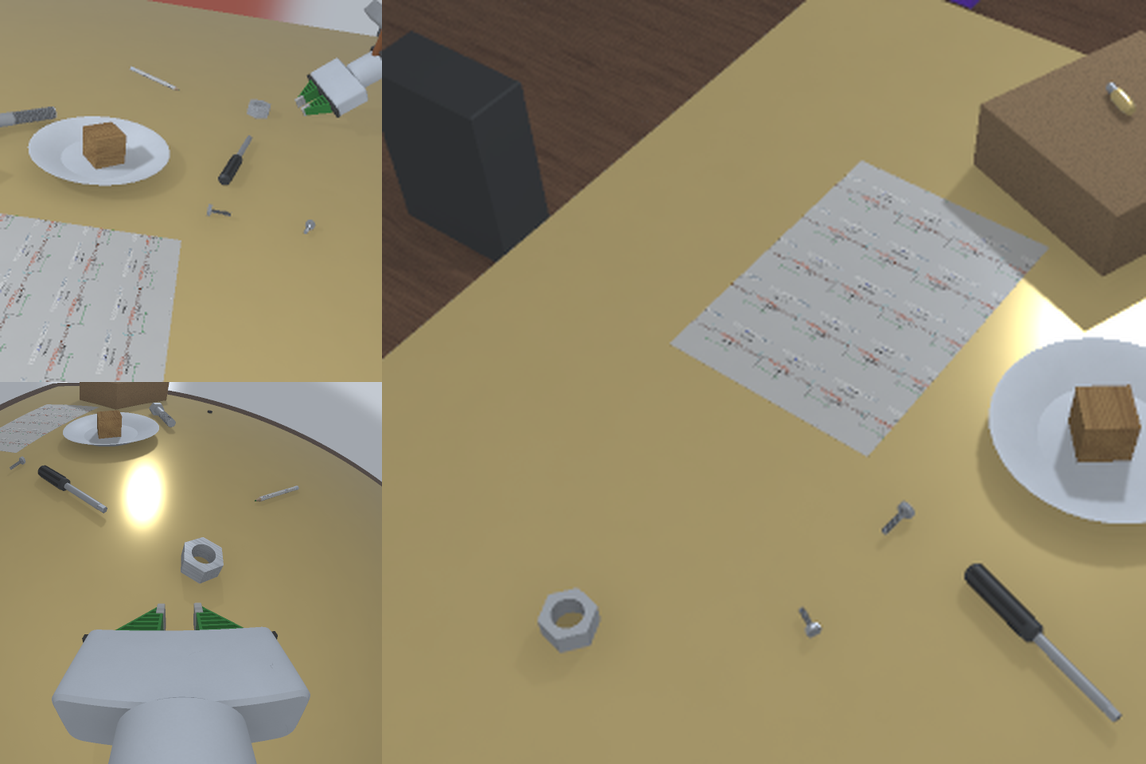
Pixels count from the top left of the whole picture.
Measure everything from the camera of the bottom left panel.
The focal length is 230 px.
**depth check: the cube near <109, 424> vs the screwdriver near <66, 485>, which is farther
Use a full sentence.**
Of the cube near <109, 424> and the screwdriver near <66, 485>, the one farther from the camera is the cube.

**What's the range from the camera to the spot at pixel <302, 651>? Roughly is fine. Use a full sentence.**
In this image, the depth of the spot at pixel <302, 651> is roughly 21 centimetres.

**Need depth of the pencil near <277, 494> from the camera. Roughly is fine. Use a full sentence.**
From the viewpoint of this photo, the pencil near <277, 494> is 35 centimetres away.

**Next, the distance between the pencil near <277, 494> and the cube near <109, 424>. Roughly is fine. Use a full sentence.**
The pencil near <277, 494> and the cube near <109, 424> sit about 32 centimetres from each other.

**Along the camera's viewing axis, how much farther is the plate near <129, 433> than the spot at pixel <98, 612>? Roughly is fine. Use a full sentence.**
The depth of the plate near <129, 433> minus the depth of the spot at pixel <98, 612> comes out to 20 centimetres.

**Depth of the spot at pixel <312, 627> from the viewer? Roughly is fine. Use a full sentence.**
The distance between the camera and the spot at pixel <312, 627> comes out to 23 centimetres.

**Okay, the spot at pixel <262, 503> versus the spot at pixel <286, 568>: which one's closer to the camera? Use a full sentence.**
Of the spot at pixel <286, 568> and the spot at pixel <262, 503>, the one nearer the lens is the spot at pixel <286, 568>.

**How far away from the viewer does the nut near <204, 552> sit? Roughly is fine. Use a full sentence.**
The nut near <204, 552> has a depth from the camera of 24 centimetres.

